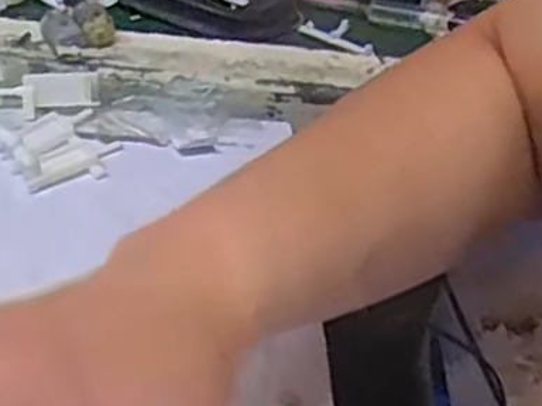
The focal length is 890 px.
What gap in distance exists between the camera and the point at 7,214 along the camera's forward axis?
415mm

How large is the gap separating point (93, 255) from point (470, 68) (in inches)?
7.27

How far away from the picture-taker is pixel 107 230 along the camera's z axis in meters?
0.426

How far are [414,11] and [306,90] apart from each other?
0.126 m

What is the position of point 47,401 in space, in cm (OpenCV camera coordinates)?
(-4.8, 4.3, 18.8)

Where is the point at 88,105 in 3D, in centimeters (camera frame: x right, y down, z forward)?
(-9.9, -5.3, 47.4)

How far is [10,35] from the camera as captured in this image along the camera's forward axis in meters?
0.492

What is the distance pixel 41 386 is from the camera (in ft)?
0.617

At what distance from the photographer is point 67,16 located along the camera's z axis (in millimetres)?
491

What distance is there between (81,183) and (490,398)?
1.557 ft

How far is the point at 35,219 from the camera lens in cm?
41.8

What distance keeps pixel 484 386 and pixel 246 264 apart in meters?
0.585

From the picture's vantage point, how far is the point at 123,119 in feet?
1.580

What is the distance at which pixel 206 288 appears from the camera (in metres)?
0.238

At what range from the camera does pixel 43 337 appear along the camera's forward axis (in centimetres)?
19.3

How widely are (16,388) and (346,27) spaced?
0.435 m

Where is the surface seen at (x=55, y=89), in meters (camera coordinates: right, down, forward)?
(-0.116, -0.061, 0.469)

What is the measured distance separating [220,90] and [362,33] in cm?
12.5
